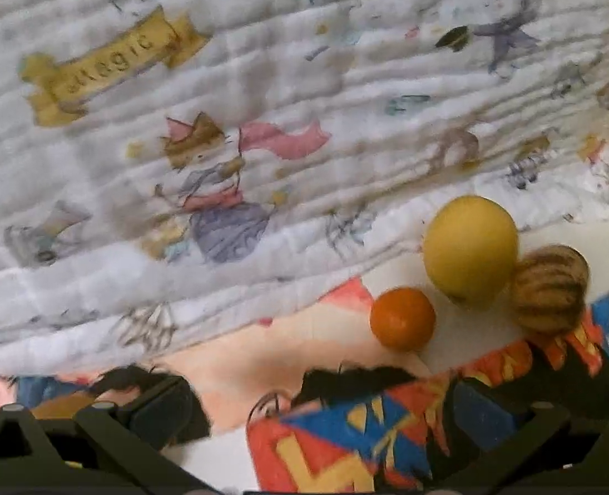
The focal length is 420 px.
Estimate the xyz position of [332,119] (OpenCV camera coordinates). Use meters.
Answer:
(0.012, -0.058, 0.181)

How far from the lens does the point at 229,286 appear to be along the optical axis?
0.693ft

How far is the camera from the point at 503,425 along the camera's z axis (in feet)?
0.296

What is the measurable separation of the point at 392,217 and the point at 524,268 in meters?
0.082

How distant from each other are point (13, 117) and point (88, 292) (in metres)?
0.094

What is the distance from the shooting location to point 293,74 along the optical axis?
6.34 inches

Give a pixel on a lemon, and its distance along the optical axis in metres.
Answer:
(470, 246), 0.201 metres

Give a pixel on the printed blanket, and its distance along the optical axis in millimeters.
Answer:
(207, 117), 159 millimeters

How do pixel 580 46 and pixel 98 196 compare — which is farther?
pixel 580 46

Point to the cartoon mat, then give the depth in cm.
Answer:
(404,431), 17.1 cm

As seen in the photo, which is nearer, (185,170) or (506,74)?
(185,170)

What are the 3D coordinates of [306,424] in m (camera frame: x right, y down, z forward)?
(0.000, 0.080, 0.175)

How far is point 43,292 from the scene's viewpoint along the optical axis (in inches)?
6.91

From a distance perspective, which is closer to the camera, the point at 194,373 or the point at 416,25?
the point at 416,25

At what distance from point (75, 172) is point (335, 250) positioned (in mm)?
142

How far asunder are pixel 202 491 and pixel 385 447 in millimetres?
129

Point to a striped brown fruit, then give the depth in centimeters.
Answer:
(548, 287), 18.1 centimeters

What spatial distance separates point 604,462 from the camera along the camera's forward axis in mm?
56

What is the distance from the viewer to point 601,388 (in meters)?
0.170

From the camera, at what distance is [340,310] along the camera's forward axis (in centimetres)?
22.7

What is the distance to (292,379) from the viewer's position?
0.199 m
